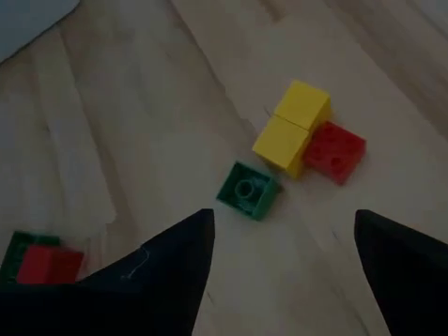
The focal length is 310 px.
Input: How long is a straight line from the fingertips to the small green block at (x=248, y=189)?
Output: About 11.1 centimetres
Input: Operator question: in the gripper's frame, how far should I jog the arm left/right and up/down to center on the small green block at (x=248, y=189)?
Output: 1.8 centimetres left / 3.5 centimetres down
